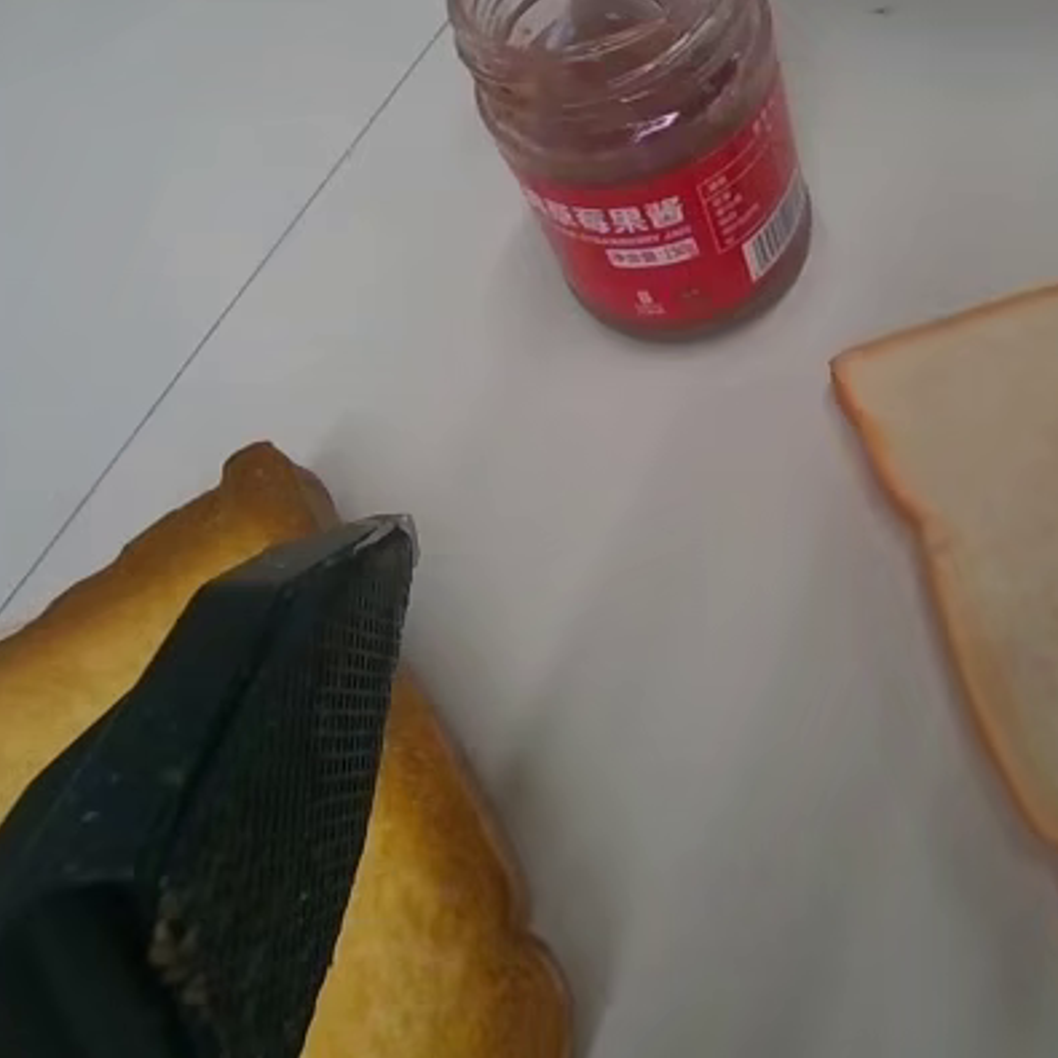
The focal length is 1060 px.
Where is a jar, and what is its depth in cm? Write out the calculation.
Location: (646, 145)
Edge pixels: (502, 152), (775, 57)
Size in the image = sqrt((775 - 502)^2 + (152 - 57)^2) = 289 px
Physical size: about 5.4 cm
Distance from the camera = focal length * physical size / size in the image = 1060 * 5.4 / 289 = 19.8 cm
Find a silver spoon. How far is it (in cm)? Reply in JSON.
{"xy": [603, 6], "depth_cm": 19.0}
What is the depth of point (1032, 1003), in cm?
16.3
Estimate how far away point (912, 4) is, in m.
0.275
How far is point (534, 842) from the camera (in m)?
0.196
